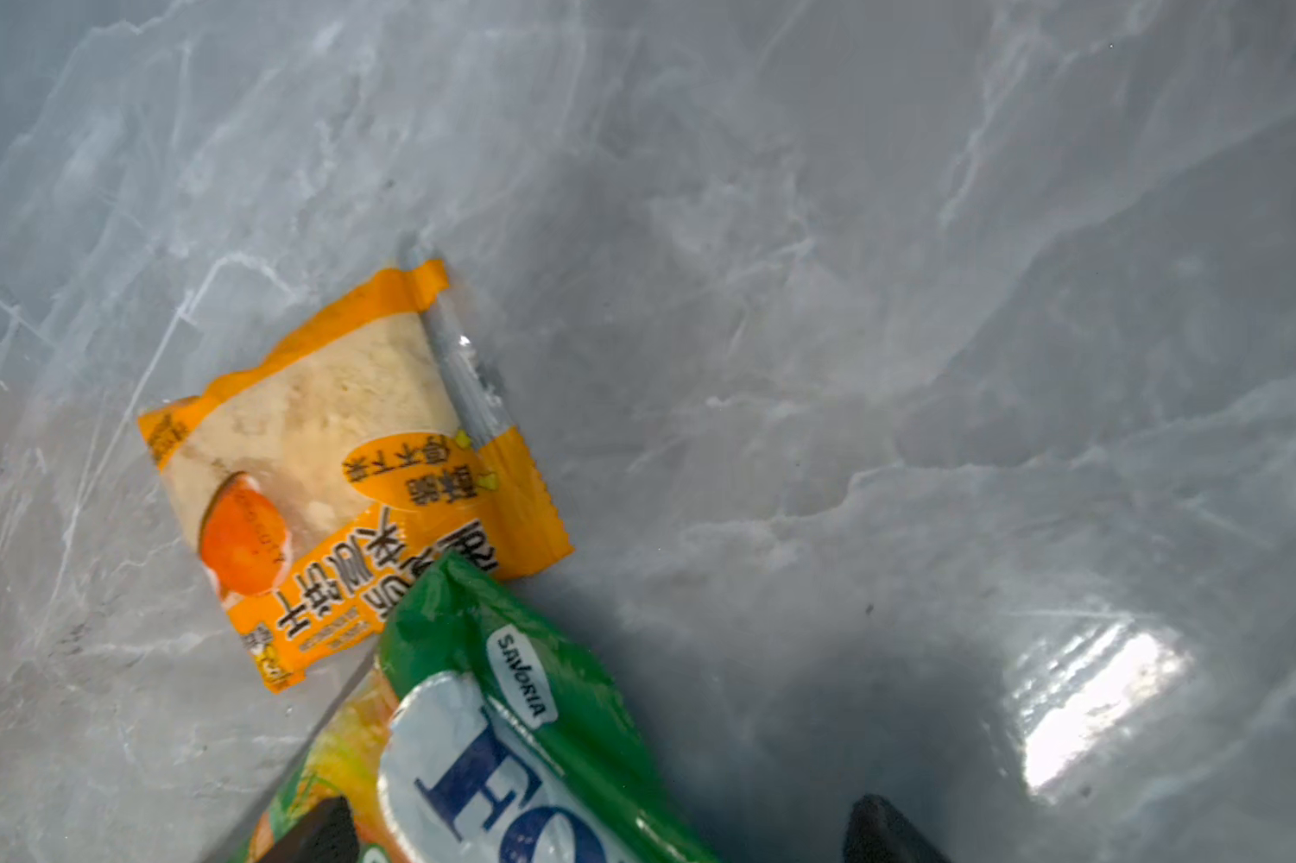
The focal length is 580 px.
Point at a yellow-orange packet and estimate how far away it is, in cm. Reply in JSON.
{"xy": [325, 466], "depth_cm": 12.8}
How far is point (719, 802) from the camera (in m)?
0.120
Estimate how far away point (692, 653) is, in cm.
12.2
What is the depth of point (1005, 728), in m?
0.101
